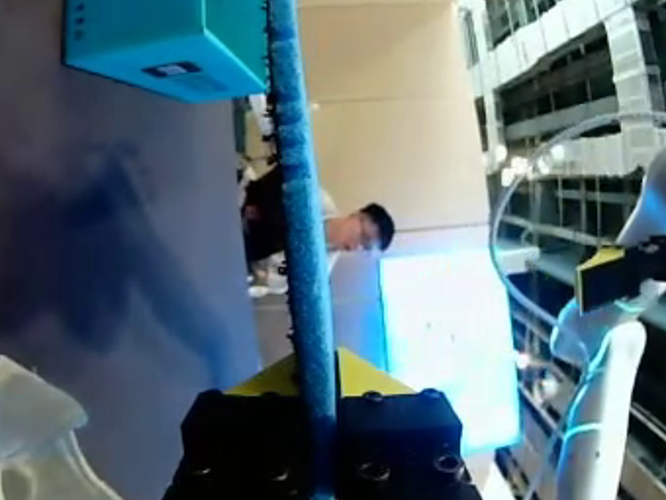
Would you say the surface at (384, 44) or the surface at (73, 481) is farther from the camera?
=> surface at (384, 44)
Report the depth value at the surface at (663, 46). Use m.
=> 3.15
Give me the range from the camera to the surface at (447, 85). Use m.
=> 2.34
